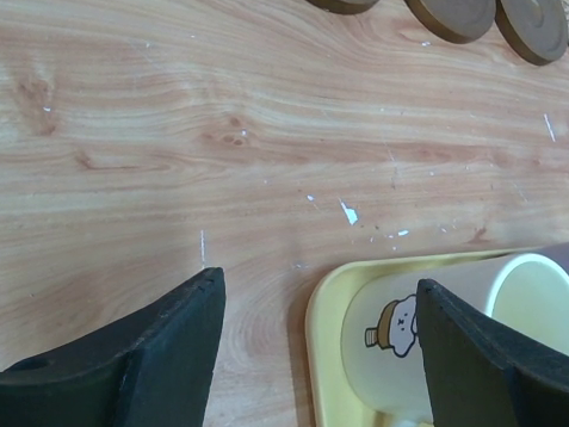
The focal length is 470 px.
The picture puts point (387,236) at a depth of 28.5 cm.
The pale yellow cup at (540,309) and point (186,394) sit about 18.4 cm from each other.
The z-distance from the camera to the pale yellow cup at (540,309) is 21.8 cm.
Point (121,376) has a depth from the camera of 7.6 cm.
In this image, the depth of point (477,13) is roughly 37.0 cm.
Between point (403,271) and point (484,75), the nearer to the camera turns out to be point (403,271).
The distance from the camera to point (186,394) is 11.1 cm.
